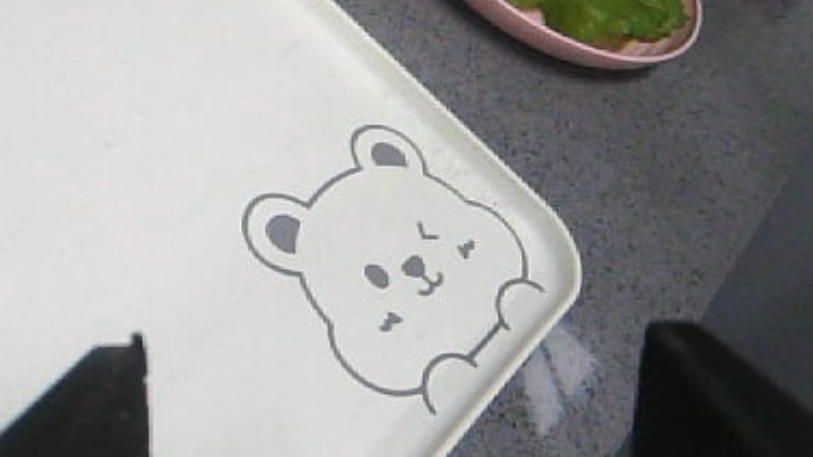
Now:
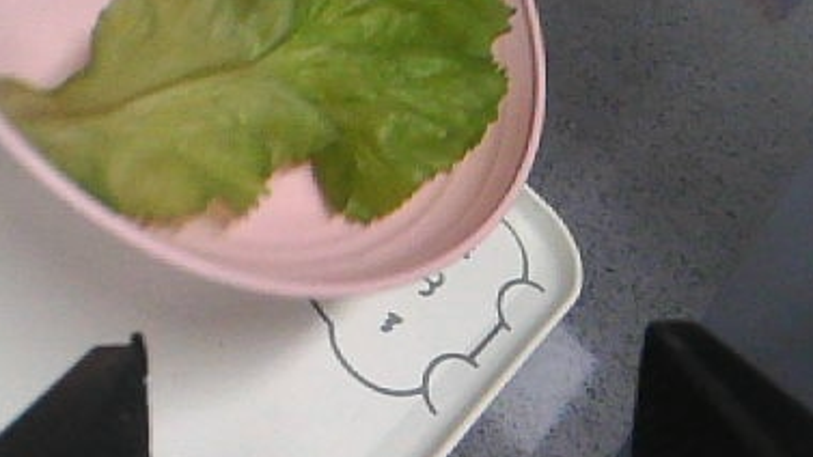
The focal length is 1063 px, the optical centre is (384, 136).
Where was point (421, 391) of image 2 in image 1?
[420, 391]
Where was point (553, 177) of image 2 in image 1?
[552, 177]
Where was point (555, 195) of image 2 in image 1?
[554, 194]
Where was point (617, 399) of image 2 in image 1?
[616, 399]
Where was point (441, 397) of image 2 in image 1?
[440, 397]
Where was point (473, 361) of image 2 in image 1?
[472, 360]
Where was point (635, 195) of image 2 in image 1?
[634, 194]
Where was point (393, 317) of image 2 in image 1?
[392, 317]
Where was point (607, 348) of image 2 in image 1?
[606, 347]
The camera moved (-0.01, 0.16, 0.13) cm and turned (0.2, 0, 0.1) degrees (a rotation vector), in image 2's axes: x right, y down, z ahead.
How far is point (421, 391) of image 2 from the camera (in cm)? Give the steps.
Match in image 1: (420, 391)
Lens distortion: small
With the camera's turn undone = (420, 391) rotated by (-0.2, 0, -0.1) degrees = (420, 395)
Disparity in y = 395 - 391 = 4 px, too small to triangulate
Depth by eye ≈ 36.3 cm
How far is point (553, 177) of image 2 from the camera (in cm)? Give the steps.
Match in image 1: (552, 177)
Lens distortion: small
With the camera's turn undone = (552, 177) rotated by (-0.2, 0, -0.1) degrees = (552, 180)
Disparity in y = 180 - 177 = 3 px, too small to triangulate
Depth by eye ≈ 47.8 cm
